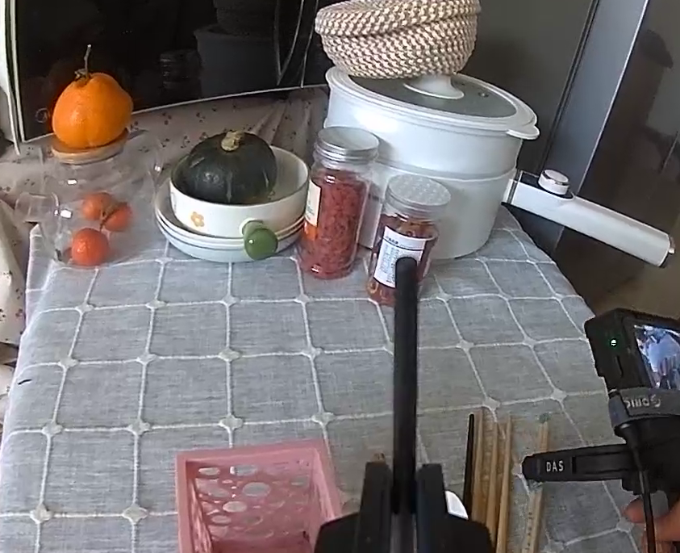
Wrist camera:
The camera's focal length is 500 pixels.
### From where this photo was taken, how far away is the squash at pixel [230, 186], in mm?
Its depth is about 478 mm.

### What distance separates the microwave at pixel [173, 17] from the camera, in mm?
The microwave at pixel [173, 17] sits about 494 mm away.

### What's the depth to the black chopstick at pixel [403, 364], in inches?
The camera is 4.9 in from the black chopstick at pixel [403, 364].

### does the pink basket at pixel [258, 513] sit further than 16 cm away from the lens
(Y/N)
Y

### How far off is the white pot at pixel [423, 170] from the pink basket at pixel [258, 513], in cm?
That's roughly 34.1 cm.

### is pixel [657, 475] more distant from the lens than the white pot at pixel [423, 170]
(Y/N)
N

